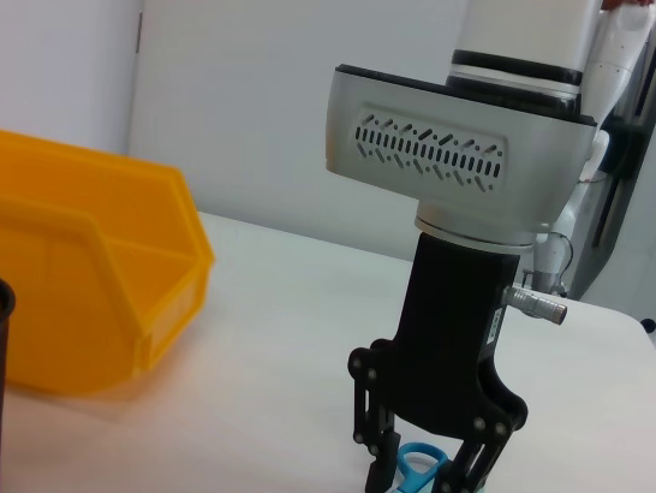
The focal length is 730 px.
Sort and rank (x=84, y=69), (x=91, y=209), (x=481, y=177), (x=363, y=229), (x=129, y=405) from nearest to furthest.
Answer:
1. (x=481, y=177)
2. (x=129, y=405)
3. (x=91, y=209)
4. (x=84, y=69)
5. (x=363, y=229)

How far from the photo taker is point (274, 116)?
80.4cm

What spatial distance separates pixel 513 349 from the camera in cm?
62.5

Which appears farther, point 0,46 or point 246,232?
point 246,232

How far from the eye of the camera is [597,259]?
1.972m

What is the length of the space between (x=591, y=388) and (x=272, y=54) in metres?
0.461

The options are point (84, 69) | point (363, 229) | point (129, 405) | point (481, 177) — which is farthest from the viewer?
point (363, 229)

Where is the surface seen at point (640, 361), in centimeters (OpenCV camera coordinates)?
(27.4, 10.1, 65.4)

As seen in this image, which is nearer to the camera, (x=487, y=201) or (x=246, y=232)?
(x=487, y=201)

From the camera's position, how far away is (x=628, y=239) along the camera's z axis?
193.0cm

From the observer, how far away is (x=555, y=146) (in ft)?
0.903

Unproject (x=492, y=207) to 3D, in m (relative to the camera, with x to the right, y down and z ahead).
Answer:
(0.064, -0.015, 0.287)

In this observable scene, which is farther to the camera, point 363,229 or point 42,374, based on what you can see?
point 363,229

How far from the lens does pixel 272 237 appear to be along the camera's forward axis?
79.0 centimetres

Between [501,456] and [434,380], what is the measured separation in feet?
0.525

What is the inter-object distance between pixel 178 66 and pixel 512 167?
1.969ft

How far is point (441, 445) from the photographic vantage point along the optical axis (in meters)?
0.461

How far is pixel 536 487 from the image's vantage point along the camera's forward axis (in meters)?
0.439

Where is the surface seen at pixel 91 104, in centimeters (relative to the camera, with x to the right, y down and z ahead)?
(-23.9, -14.4, 73.9)

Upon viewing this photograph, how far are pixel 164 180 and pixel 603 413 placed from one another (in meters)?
0.359

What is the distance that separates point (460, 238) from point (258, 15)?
1.769ft

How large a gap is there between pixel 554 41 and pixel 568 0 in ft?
0.052

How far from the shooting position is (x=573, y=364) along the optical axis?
2.027 feet
